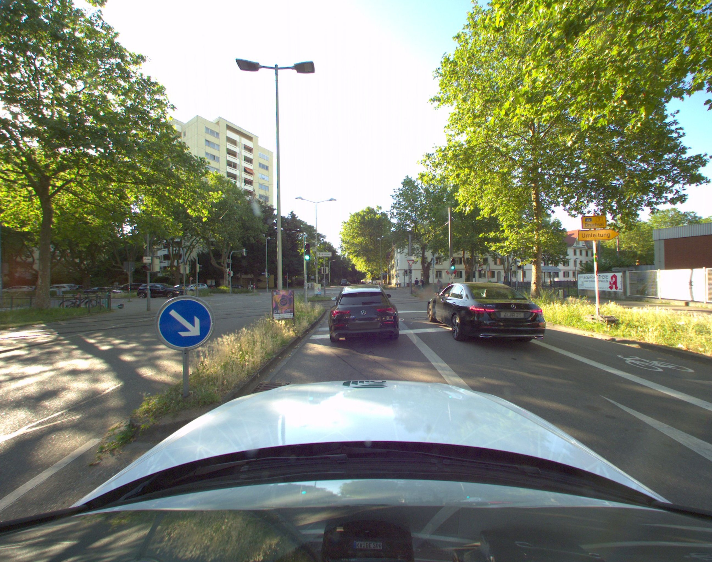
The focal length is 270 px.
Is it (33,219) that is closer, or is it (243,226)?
(33,219)

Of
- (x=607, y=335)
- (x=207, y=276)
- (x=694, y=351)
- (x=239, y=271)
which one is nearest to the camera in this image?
(x=694, y=351)

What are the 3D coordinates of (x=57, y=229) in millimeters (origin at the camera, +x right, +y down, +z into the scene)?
(-18304, -2993, 16074)

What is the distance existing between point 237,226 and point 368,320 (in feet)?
143

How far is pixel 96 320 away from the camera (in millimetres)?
12144

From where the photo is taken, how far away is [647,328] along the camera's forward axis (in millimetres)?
6738

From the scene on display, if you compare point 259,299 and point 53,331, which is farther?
point 259,299

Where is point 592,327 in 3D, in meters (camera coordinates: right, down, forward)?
(6.69, 1.37, 7.70)

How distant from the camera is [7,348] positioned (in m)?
6.80

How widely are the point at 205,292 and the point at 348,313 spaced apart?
28.8 m

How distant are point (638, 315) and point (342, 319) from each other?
33.0 ft

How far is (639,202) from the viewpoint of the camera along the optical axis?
1461 cm

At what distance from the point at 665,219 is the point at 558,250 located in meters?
60.3

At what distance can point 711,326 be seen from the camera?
609 cm

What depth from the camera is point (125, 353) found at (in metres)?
6.16

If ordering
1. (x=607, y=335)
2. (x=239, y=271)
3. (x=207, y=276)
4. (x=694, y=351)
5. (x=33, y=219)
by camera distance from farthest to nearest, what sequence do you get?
(x=239, y=271) → (x=207, y=276) → (x=33, y=219) → (x=607, y=335) → (x=694, y=351)

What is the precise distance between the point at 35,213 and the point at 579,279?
39139mm

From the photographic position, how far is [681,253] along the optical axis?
62.6 ft

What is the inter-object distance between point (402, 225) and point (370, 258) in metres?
27.8

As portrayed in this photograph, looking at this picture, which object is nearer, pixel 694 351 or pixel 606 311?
pixel 694 351

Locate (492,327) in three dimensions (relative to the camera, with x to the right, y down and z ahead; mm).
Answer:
(2743, 995, 5546)

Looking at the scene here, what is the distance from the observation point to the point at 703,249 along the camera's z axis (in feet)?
59.8

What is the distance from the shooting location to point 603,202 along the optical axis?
15981 millimetres
